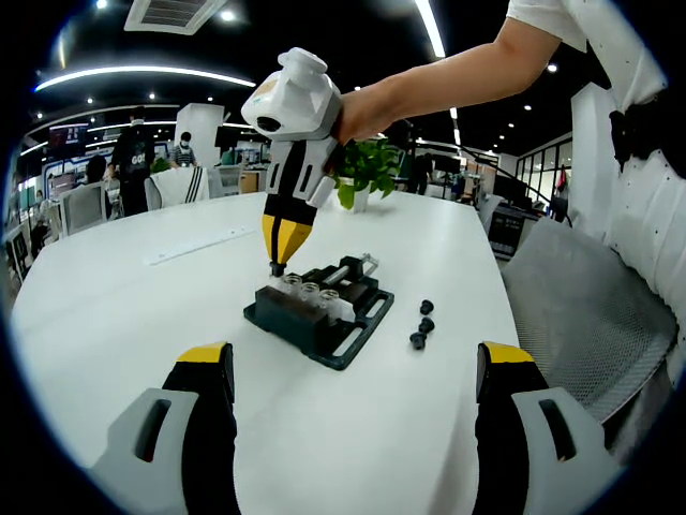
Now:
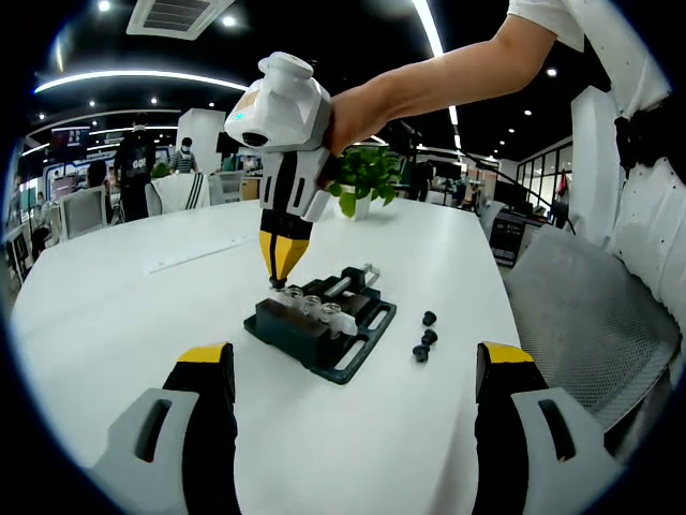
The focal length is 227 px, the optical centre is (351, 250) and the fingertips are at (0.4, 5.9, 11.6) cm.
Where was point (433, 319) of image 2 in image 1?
[430, 307]
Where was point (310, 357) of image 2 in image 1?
[308, 344]
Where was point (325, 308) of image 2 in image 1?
[323, 295]
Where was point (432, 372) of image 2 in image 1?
[429, 360]
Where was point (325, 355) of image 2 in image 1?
[323, 341]
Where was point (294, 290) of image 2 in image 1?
[293, 277]
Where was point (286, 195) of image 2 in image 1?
[293, 181]
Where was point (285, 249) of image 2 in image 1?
[288, 233]
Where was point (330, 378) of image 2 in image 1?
[328, 364]
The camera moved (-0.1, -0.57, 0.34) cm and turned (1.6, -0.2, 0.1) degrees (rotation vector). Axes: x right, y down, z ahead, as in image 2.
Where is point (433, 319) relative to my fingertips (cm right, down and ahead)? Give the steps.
In image 1: (430, 307)
Lens distortion: small
With the camera's turn undone = (430, 307) rotated by (-1.6, 0.2, -0.1) degrees = (432, 314)
Parallax in y = 314 − 319 = -5 px, too small to triangulate
Depth ≈ 27.0 cm
Right of the camera ≈ 10.6 cm
Down from the camera ≈ 8.9 cm
From the fingertips = (right, down, depth) − fingertips = (10.6, 8.9, 27.0) − (0.4, 5.9, 11.6) = (10.2, 3.0, 15.4) cm
Between the fingers? no
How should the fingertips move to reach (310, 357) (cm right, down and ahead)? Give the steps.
In image 1: (308, 344)
Lens distortion: small
With the camera's turn undone = (308, 344) rotated by (-1.6, 0.2, -0.1) degrees = (308, 352)
Parallax in y = 352 − 357 = -5 px, too small to triangulate
Depth ≈ 18.6 cm
Right of the camera ≈ -3.7 cm
Down from the camera ≈ 9.7 cm
From the fingertips = (right, down, depth) − fingertips = (-3.7, 9.7, 18.6) − (0.4, 5.9, 11.6) = (-4.1, 3.8, 7.0) cm
Between the fingers? no
